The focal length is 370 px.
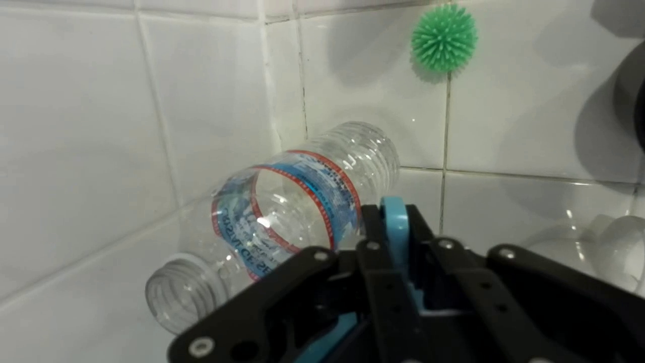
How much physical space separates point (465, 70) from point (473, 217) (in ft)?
0.343

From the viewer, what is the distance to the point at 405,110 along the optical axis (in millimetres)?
267

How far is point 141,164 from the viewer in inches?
8.25

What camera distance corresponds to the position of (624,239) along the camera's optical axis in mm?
191

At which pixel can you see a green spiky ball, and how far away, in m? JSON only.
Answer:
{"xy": [443, 39], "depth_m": 0.217}

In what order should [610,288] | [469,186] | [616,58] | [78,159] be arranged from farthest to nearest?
[469,186], [616,58], [78,159], [610,288]

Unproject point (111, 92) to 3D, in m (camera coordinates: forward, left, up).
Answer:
(0.191, 0.110, 0.048)

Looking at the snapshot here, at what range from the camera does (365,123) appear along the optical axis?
0.280 metres

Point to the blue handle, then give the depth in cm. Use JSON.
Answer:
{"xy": [397, 226], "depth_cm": 15.1}

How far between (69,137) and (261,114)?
0.493ft

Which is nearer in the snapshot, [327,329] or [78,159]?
[327,329]

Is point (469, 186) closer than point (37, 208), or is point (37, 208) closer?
point (37, 208)

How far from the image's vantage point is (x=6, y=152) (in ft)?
0.496

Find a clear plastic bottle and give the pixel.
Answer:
(297, 201)

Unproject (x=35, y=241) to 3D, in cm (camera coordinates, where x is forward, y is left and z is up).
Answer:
(16.4, 12.8, -2.5)

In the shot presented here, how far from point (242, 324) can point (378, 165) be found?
164 millimetres

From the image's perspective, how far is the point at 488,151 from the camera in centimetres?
25.2

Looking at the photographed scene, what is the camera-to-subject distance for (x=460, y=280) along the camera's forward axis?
0.100m

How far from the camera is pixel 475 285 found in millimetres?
98

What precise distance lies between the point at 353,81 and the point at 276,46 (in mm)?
71
